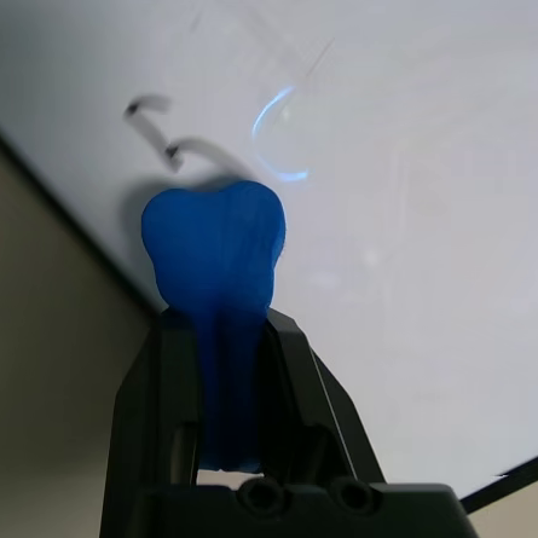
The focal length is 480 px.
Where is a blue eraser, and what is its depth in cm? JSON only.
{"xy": [214, 243], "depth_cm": 12.1}
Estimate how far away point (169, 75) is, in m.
0.127
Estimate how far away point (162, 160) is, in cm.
13.5
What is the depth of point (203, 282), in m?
0.120
